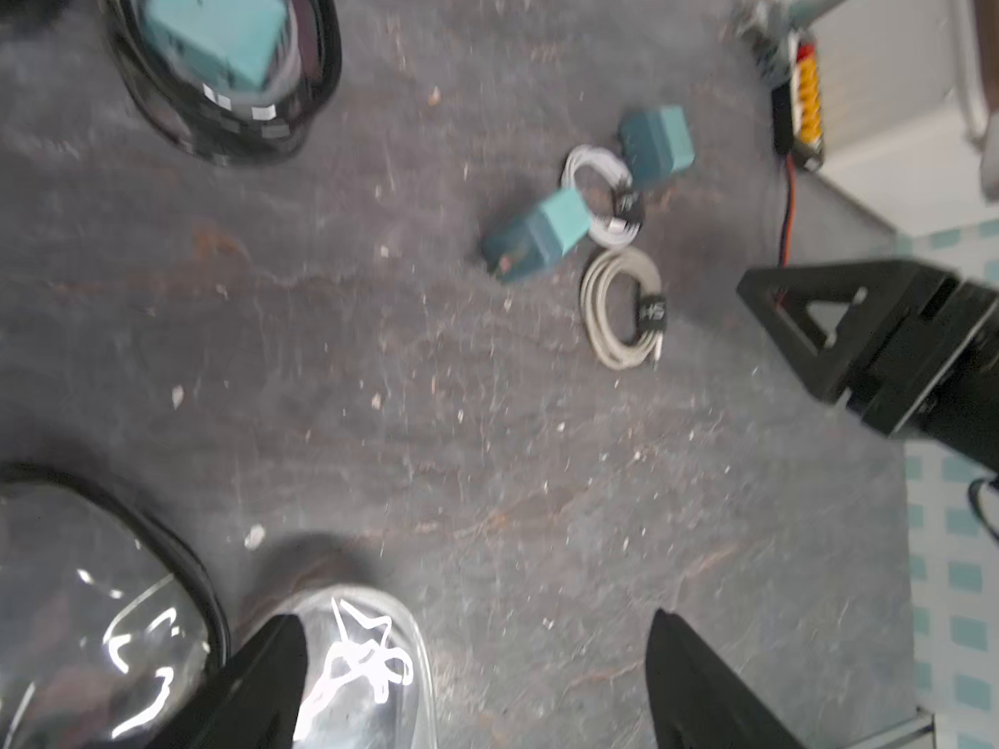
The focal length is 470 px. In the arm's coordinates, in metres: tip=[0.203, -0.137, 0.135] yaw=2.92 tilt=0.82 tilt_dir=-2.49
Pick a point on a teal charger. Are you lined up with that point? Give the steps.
Teal charger: pixel (530, 245)
Going straight down, the gripper lands at: (300, 536)
Gap right in the picture ≈ 0.096 m
Gap up in the picture ≈ 0.127 m
Picture right, in the arm's axes = (cos(yaw), sin(yaw)) = (cos(2.92), sin(2.92)) = (-0.976, 0.220)
Picture up, in the arm's axes = (-sin(yaw), cos(yaw)) = (-0.220, -0.976)
Move = gap right × picture right + gap up × picture up = 0.096 × (-0.976, 0.220) + 0.127 × (-0.220, -0.976) = (-0.122, -0.103) m
Goal = tip + move = (0.203, -0.137) + (-0.122, -0.103) = (0.081, -0.240) m
Distance to move = √((-0.122)² + (-0.103)²) = 0.160 m
Lined up (within 0.02 m)? 0.160 ≥ 0.02, so no
